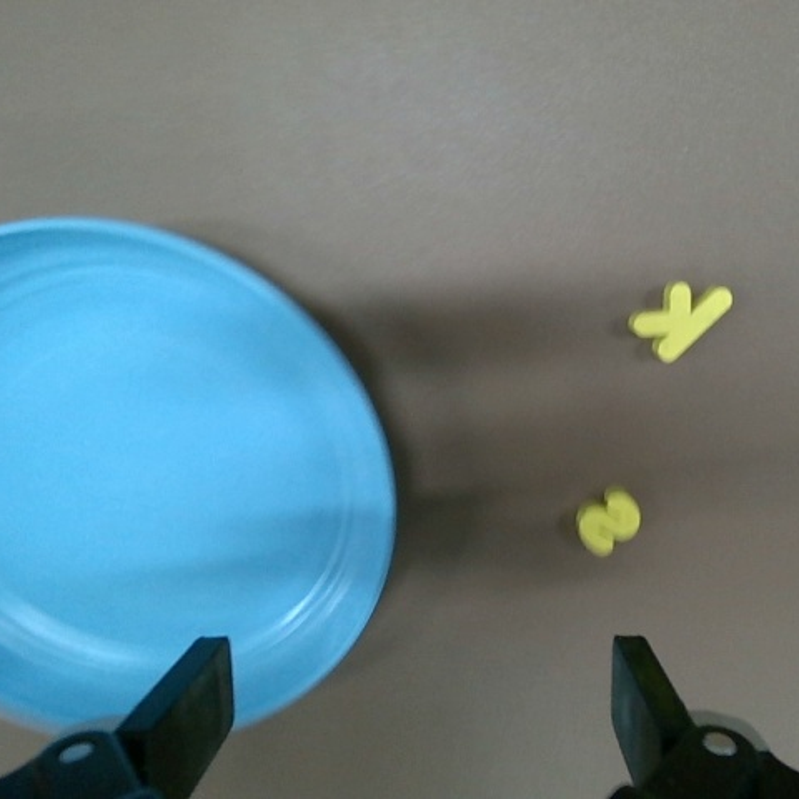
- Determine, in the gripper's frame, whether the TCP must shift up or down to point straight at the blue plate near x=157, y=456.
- up
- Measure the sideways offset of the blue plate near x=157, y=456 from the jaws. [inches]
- 4.1in left
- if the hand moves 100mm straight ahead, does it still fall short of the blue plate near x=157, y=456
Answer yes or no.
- no
